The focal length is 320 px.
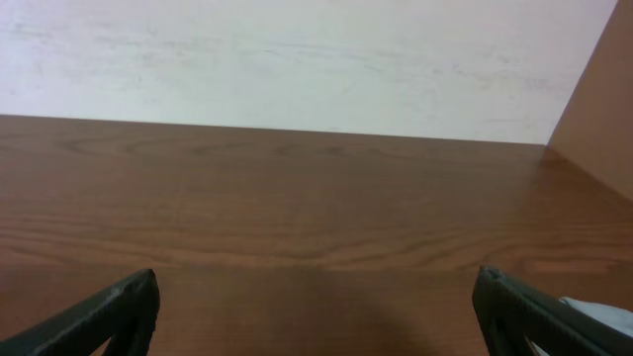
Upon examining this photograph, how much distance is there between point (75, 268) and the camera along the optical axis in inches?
11.66

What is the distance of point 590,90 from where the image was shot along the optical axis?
0.575 metres

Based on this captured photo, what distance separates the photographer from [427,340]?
263 millimetres

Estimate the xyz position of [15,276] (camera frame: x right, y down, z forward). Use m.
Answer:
(-0.266, 0.089, 0.283)

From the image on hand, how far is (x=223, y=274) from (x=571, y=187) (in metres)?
0.548

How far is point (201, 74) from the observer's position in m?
0.550

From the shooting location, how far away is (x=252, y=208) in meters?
0.397

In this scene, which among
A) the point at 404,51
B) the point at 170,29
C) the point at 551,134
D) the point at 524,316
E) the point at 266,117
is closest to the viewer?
the point at 524,316

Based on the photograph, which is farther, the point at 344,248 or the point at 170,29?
the point at 170,29

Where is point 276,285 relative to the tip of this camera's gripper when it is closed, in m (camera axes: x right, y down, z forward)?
(-0.035, 0.067, 0.205)

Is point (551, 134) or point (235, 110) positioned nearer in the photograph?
point (235, 110)

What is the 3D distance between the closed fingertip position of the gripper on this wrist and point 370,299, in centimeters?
22.1

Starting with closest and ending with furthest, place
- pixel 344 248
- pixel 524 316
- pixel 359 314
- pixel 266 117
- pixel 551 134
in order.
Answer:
pixel 524 316
pixel 359 314
pixel 344 248
pixel 266 117
pixel 551 134

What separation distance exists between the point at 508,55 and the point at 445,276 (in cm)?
45.1

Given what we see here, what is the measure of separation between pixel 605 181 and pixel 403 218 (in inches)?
16.07

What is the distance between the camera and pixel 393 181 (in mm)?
480

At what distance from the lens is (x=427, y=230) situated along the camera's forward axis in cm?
38.6

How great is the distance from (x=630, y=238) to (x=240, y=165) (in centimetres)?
52.9

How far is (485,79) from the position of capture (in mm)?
585

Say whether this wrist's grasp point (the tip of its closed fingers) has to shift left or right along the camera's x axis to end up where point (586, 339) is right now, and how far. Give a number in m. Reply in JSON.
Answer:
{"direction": "right", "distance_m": 0.050}

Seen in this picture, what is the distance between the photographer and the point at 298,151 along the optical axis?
53.8 cm

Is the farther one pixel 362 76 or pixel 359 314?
pixel 362 76

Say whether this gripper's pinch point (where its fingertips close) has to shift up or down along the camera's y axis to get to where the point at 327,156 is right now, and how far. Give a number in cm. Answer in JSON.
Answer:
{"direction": "up", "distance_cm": 6.8}

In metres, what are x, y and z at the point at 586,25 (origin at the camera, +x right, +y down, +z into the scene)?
(0.469, -0.261, 0.548)

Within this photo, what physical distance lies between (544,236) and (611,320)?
131 millimetres

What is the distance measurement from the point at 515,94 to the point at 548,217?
27.7cm

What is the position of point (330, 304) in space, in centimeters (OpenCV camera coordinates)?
(1.5, 11.4, 28.6)
